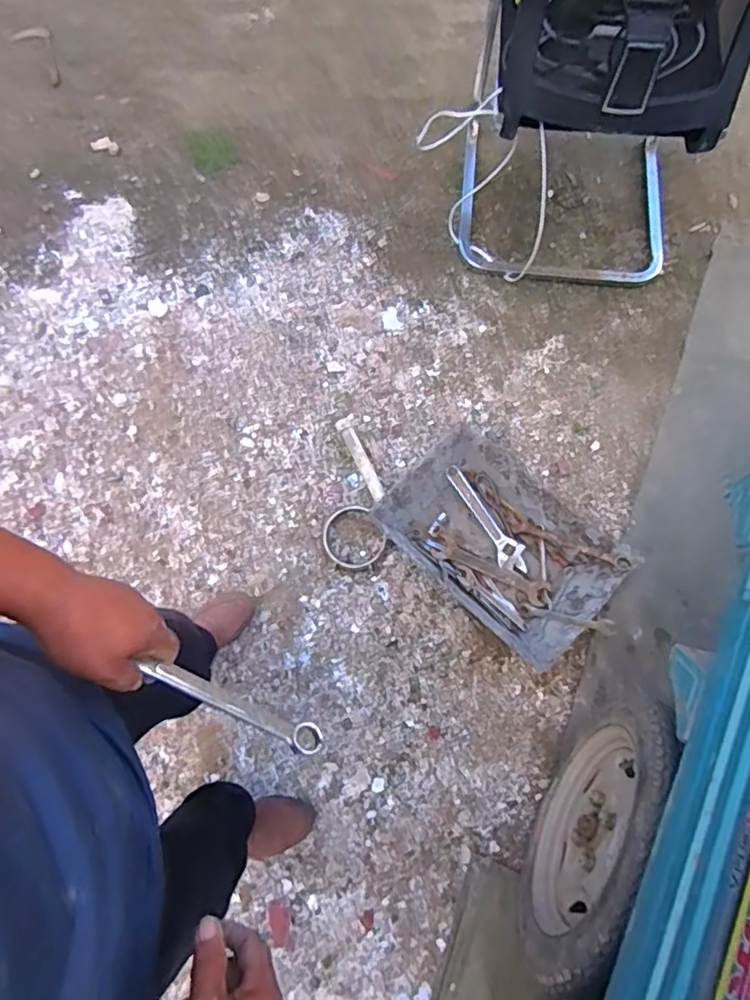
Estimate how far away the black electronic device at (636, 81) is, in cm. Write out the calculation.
Opposite edges: (646, 47), (620, 116)
Actual size ≈ 13.6 cm
Size in the image = √((646 − 620)² + (116 − 47)²) = 74 px
Focal length ≈ 570 px
Distance = focal length × actual size ÷ size in the image = 570 × 13.6 ÷ 74 = 104.8 cm
